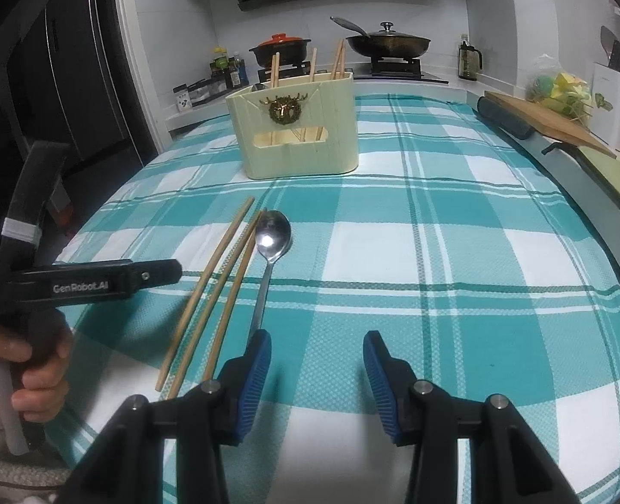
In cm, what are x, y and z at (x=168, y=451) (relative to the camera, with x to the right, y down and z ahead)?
(-9.1, 12.4, 11.3)

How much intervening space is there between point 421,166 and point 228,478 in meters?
0.386

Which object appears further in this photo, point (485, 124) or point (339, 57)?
point (485, 124)

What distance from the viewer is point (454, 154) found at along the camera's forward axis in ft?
1.126

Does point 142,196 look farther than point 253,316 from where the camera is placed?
Yes

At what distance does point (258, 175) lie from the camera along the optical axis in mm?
353

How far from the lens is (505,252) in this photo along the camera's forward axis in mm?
193

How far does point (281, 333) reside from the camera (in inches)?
6.90

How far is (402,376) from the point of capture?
0.081 metres

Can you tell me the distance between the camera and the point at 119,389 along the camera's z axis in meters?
0.147

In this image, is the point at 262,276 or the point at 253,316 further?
the point at 262,276

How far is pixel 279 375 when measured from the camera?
0.497 ft

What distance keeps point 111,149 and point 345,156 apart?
1.096 meters

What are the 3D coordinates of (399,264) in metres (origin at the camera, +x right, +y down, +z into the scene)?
(0.073, 0.009, 0.206)

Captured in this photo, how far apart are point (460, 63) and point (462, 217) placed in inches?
44.49

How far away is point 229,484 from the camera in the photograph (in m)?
0.100

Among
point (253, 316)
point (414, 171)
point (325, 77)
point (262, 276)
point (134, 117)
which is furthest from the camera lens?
point (134, 117)

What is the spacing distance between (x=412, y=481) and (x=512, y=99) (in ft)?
2.350

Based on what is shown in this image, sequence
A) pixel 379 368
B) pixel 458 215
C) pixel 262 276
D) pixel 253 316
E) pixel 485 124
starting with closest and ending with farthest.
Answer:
pixel 379 368 → pixel 253 316 → pixel 262 276 → pixel 458 215 → pixel 485 124

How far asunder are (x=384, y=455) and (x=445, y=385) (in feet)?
0.183

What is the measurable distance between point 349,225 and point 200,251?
153 mm

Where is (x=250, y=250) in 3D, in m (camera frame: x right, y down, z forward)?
(-0.056, -0.002, 0.246)

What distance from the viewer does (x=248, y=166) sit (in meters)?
0.348
